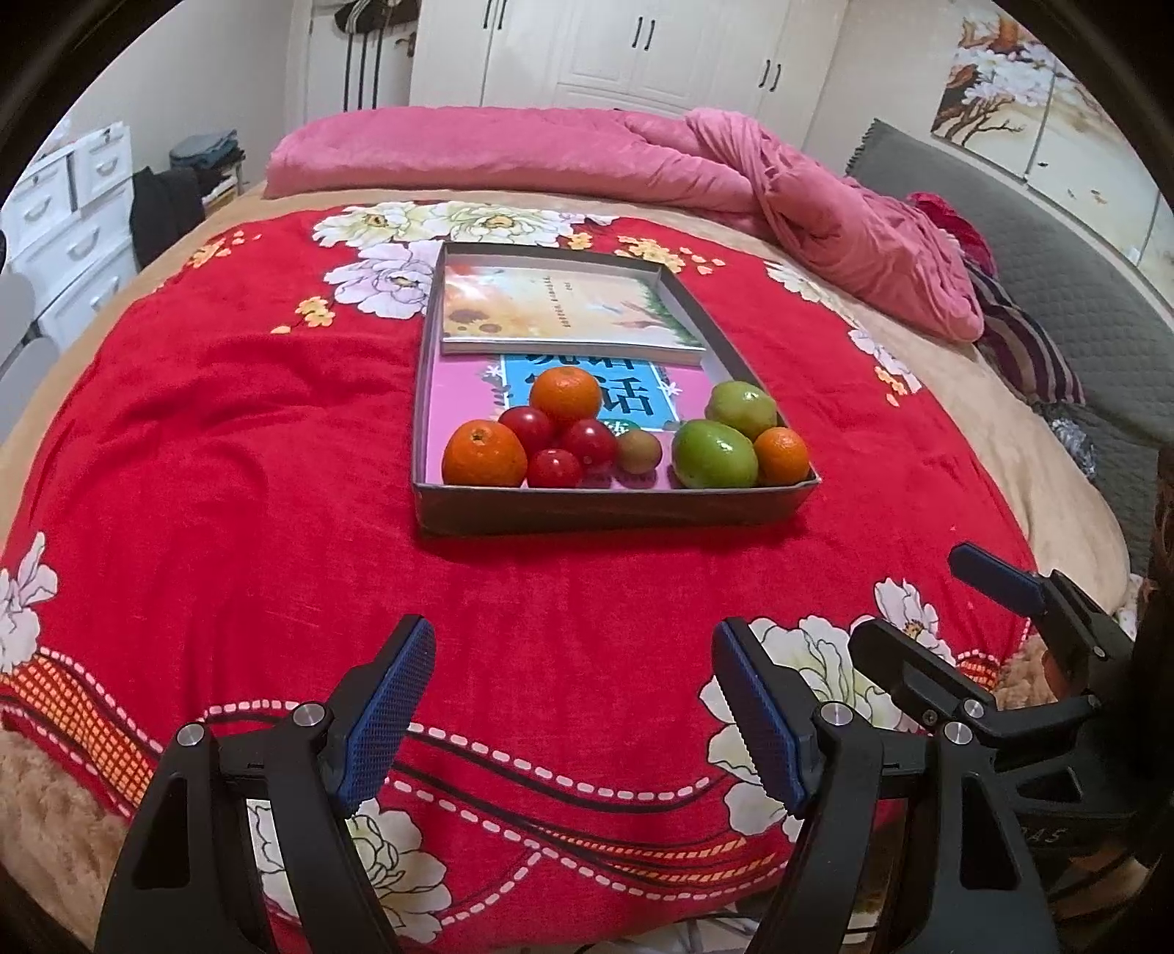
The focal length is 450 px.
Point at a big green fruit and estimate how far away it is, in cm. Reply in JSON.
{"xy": [711, 455], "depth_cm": 22.9}
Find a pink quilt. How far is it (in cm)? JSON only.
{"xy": [715, 164], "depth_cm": 67.7}
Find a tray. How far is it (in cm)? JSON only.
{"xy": [458, 389], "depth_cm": 27.3}
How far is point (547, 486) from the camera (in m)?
0.21
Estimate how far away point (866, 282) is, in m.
0.61
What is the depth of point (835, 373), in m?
0.39
